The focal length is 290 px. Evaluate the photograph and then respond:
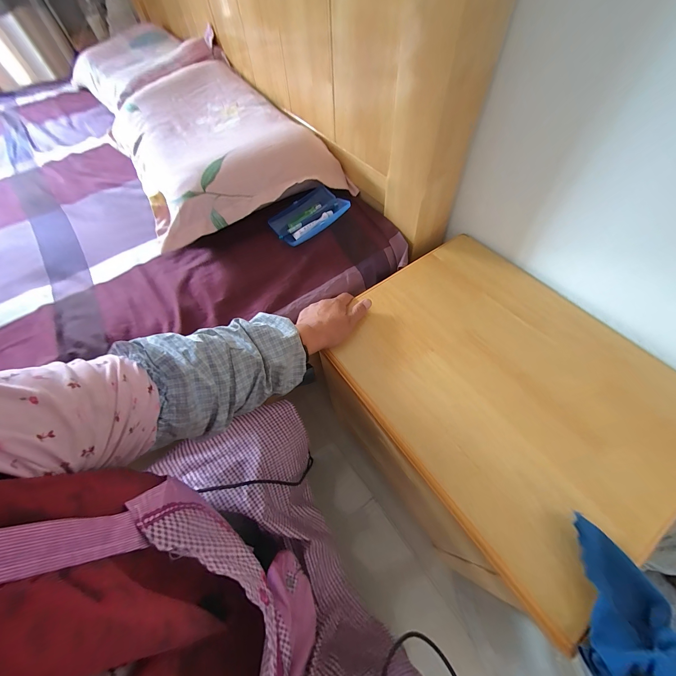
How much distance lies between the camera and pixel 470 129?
45.3 centimetres

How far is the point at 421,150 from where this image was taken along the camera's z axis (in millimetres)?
475

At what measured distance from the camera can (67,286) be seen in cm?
57.9

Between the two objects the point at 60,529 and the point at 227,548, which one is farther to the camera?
the point at 227,548

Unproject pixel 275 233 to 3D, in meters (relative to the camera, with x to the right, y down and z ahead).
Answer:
(-0.129, -0.215, 0.596)

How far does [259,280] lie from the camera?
544 mm

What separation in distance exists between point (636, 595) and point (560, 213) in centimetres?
49.3

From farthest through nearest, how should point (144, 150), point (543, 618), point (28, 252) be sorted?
point (144, 150) > point (28, 252) > point (543, 618)

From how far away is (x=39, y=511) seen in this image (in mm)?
166

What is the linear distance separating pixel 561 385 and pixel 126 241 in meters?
0.859

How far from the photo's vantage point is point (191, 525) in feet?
0.844

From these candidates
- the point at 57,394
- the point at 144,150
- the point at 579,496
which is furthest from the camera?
the point at 144,150

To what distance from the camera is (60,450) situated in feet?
0.658

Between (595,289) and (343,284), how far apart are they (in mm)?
434

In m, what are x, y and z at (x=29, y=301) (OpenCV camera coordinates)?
(-0.591, -0.069, 0.553)

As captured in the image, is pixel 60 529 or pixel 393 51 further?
pixel 393 51

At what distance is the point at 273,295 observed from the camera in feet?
1.738

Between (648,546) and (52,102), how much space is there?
1876 millimetres

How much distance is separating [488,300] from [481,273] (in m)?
0.062

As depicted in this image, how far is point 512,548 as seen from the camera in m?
0.330

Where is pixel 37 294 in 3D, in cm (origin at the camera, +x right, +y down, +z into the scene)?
(-58.2, -8.5, 56.0)

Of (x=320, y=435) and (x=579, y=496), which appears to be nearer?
(x=579, y=496)

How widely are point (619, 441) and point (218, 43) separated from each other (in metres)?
1.363
